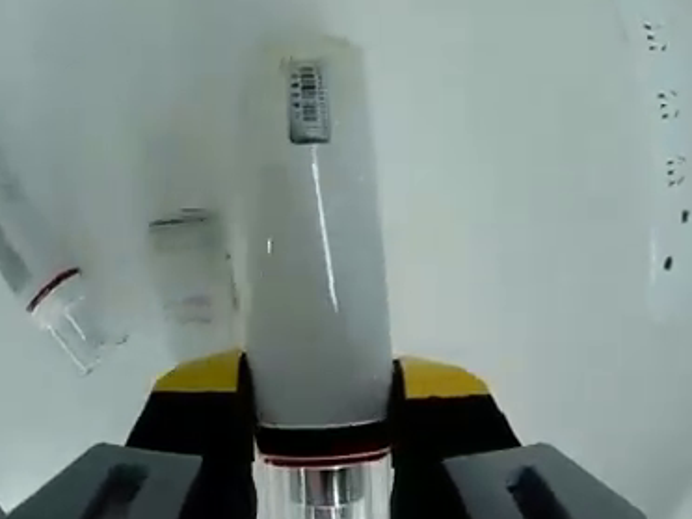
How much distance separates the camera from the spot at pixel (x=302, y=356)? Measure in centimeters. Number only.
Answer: 9.7
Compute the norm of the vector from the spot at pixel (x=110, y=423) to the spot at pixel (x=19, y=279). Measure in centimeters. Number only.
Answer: 10.7
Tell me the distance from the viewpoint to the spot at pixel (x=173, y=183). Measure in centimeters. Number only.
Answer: 15.3
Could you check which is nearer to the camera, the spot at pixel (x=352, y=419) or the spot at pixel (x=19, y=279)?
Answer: spot at pixel (x=352, y=419)
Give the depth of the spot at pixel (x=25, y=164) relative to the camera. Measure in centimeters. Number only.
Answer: 14.2
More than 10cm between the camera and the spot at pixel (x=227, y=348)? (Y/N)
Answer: Y
